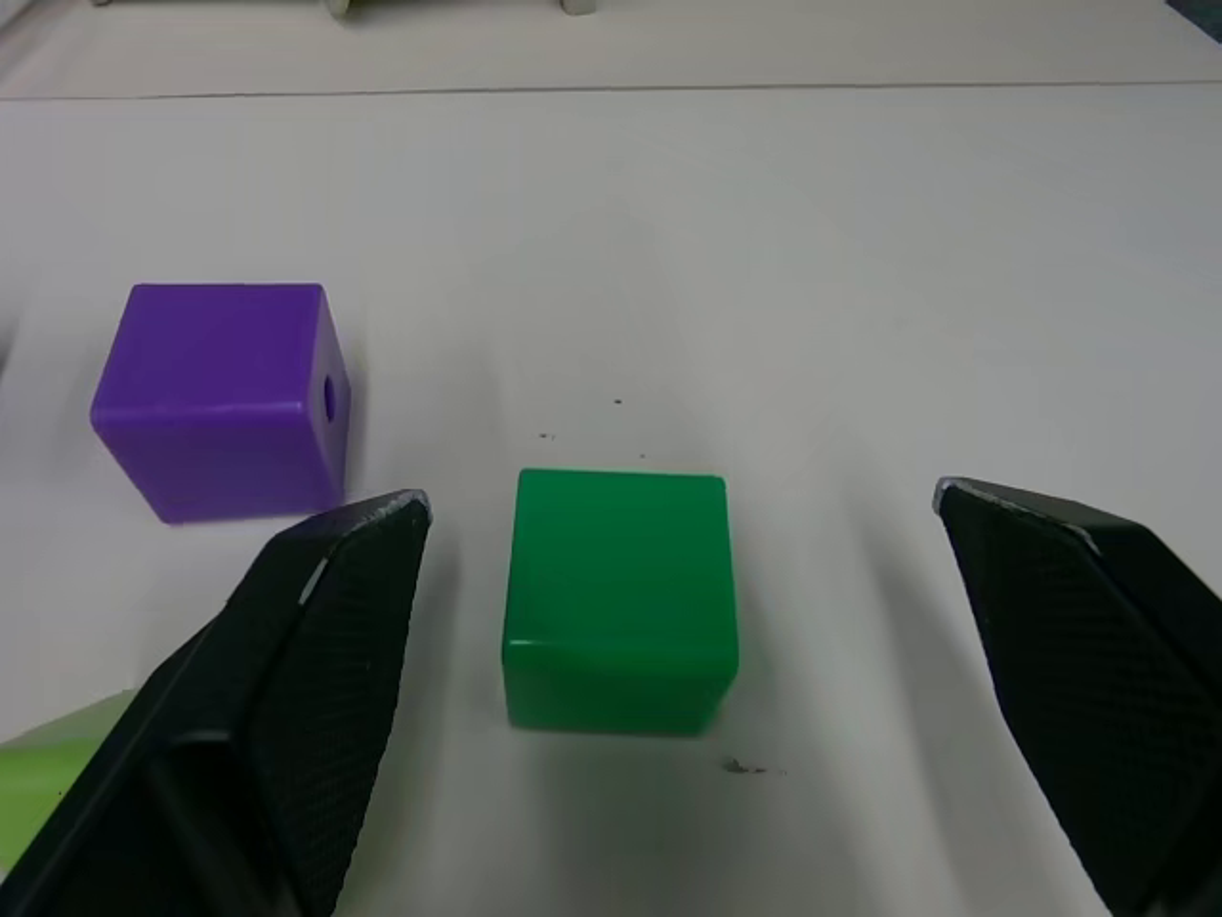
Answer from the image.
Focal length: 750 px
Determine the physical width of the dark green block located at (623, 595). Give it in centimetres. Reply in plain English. The dark green block located at (623, 595) is roughly 3.0 centimetres across.
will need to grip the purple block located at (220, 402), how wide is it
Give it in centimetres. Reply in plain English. Width-wise, the purple block located at (220, 402) comes in at 4.1 centimetres.
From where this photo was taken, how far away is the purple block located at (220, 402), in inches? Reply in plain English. The camera sees the purple block located at (220, 402) at a depth of 4.4 inches.
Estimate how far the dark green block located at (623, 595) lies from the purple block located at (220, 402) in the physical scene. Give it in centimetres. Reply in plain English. distance from the purple block located at (220, 402) to the dark green block located at (623, 595) is roughly 6.8 centimetres
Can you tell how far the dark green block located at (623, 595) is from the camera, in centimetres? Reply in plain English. The range from the camera to the dark green block located at (623, 595) is 9.9 centimetres.
